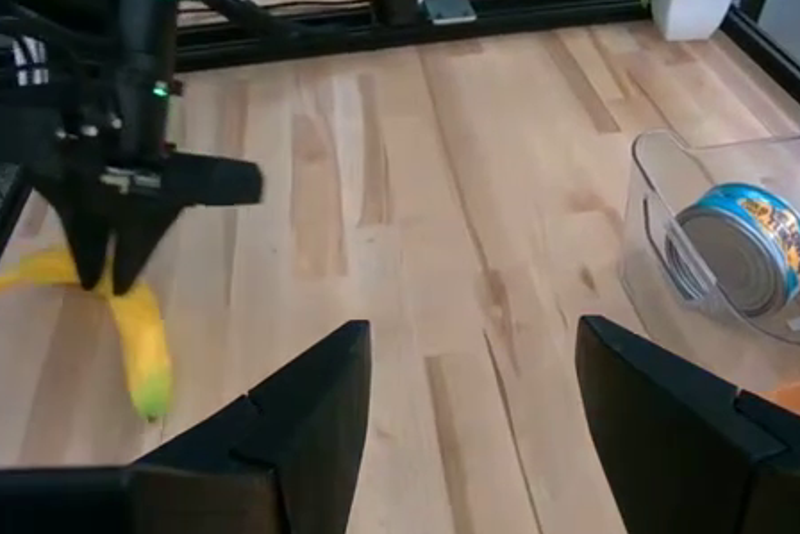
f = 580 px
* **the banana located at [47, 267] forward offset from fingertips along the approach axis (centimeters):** 30
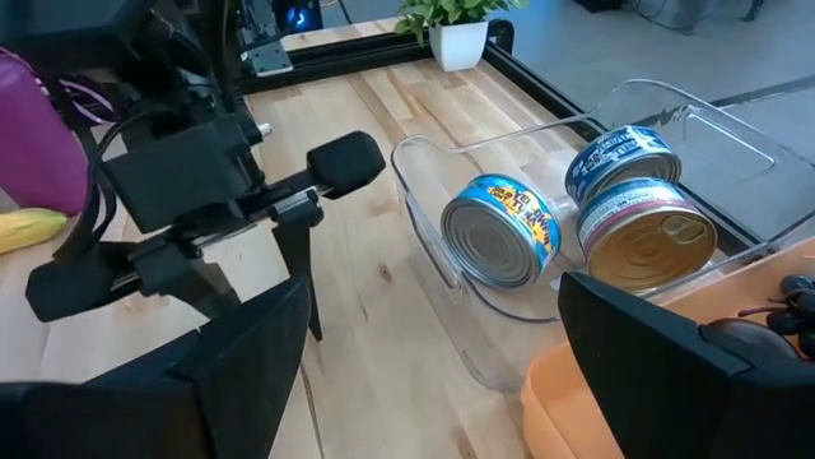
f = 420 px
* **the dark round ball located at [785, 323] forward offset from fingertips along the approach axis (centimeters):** 12
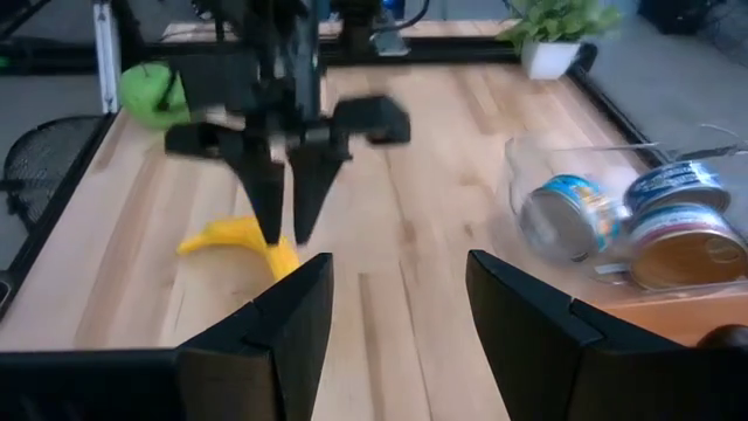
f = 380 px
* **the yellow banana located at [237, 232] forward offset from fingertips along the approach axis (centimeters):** 26
